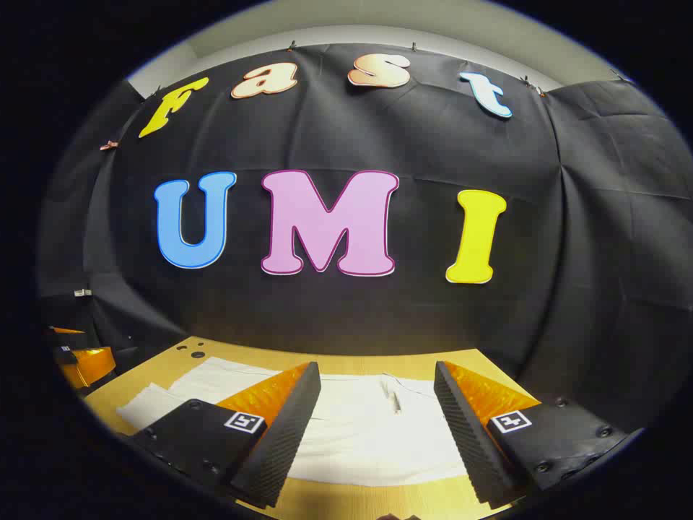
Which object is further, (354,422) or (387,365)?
(387,365)

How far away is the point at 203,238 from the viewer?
0.559 meters

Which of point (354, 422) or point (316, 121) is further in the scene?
point (316, 121)

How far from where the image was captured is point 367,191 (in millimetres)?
538

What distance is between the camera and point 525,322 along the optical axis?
2.067 feet

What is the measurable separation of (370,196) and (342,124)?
24.1 cm

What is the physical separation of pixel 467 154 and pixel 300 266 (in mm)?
574

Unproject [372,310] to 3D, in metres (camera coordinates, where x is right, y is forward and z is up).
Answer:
(0.071, 0.617, -0.159)

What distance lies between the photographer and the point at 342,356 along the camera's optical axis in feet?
2.149

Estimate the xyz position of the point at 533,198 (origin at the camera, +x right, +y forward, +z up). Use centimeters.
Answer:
(59.2, 53.7, 23.6)

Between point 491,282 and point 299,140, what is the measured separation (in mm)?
707

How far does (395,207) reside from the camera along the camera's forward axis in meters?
0.549

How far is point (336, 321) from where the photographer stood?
625mm

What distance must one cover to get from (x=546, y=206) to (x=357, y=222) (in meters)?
0.649

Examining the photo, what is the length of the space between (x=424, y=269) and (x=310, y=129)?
520mm

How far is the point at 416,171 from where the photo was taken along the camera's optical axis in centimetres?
53.0

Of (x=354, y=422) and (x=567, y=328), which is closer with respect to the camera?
(x=354, y=422)

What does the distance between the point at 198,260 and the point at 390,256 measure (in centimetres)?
54.4

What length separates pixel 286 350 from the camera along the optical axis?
0.647 metres

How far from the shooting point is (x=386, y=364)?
2.009 feet

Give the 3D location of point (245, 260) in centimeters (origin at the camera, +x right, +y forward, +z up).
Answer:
(-27.6, 58.3, 0.0)
